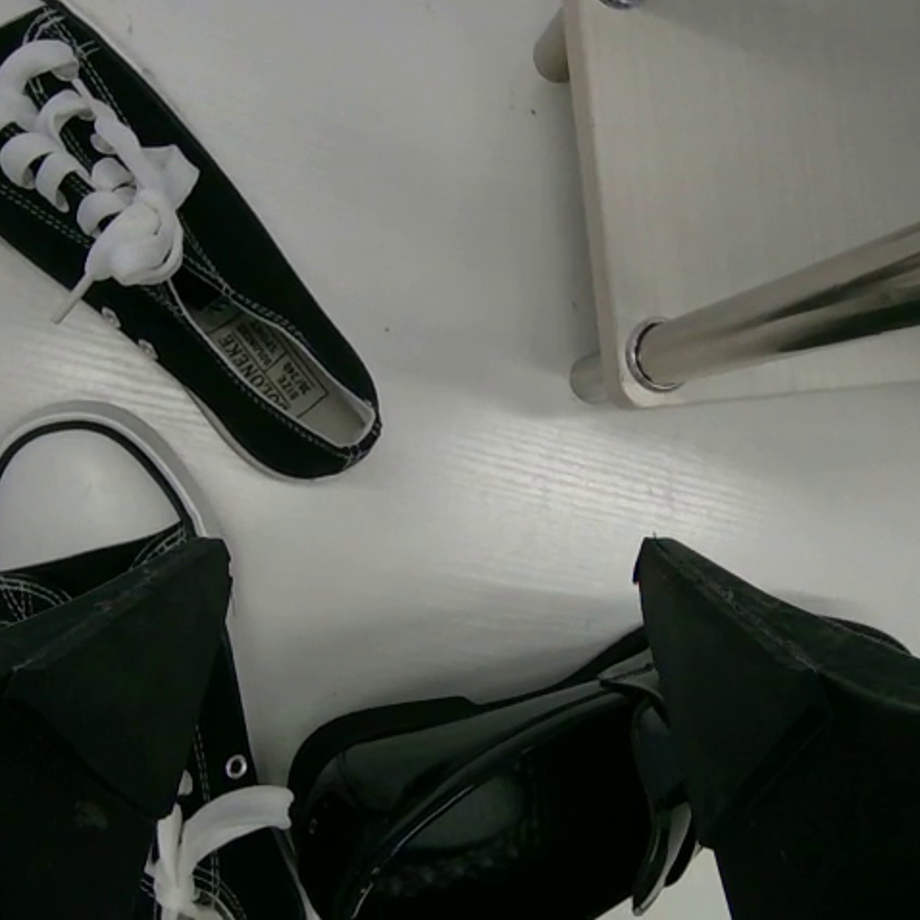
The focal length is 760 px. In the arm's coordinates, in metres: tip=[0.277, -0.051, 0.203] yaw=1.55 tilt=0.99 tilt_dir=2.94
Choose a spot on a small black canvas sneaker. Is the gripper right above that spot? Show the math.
Small black canvas sneaker: at (14, 102)
Going straight down, the gripper lands at: (335, 536)
Gap right in the image ≈ -0.117 m
Gap up in the image ≈ 0.151 m
Image right, in the arm's axes = (cos(yaw), sin(yaw)) = (cos(1.55), sin(1.55)) = (0.021, 1.000)
Image up, in the arm's axes = (-sin(yaw), cos(yaw)) = (-1.000, 0.021)
Move = gap right × image right + gap up × image up = -0.117 × (0.021, 1.000) + 0.151 × (-1.000, 0.021) = (-0.153, -0.114) m
Target = tip + move = (0.277, -0.051) + (-0.153, -0.114) = (0.124, -0.165) m
Length of the move = √((-0.153)² + (-0.114)²) = 0.191 m
Lined up (within 0.02 m)? 0.191 ≥ 0.02, so no
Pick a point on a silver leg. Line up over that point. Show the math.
Silver leg: at (553, 45)
Going straight down, the gripper lands at: (335, 536)
Gap right in the image ≈ 0.094 m
Gap up in the image ≈ 0.225 m
Image right, in the arm's axes = (cos(yaw), sin(yaw)) = (cos(1.55), sin(1.55)) = (0.021, 1.000)
Image up, in the arm's axes = (-sin(yaw), cos(yaw)) = (-1.000, 0.021)
Move = gap right × image right + gap up × image up = 0.094 × (0.021, 1.000) + 0.225 × (-1.000, 0.021) = (-0.223, 0.099) m
Target = tip + move = (0.277, -0.051) + (-0.223, 0.099) = (0.054, 0.048) m
Length of the move = √((-0.223)² + 0.099²) = 0.244 m
Already lined up (within 0.02 m)? 0.244 ≥ 0.02, so no
